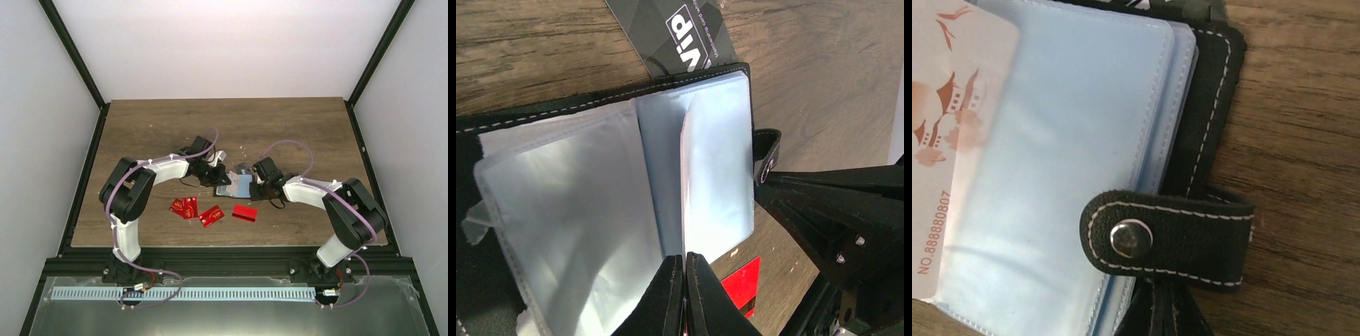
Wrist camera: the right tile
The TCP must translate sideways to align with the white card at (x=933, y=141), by 6.2 centimetres left.
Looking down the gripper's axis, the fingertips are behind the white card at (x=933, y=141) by 1.7 centimetres.
